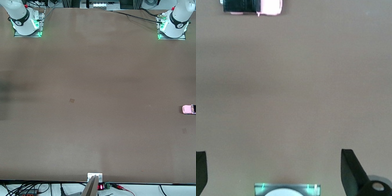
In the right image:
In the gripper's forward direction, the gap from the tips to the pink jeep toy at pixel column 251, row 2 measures 13 in.
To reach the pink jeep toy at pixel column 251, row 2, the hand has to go left.
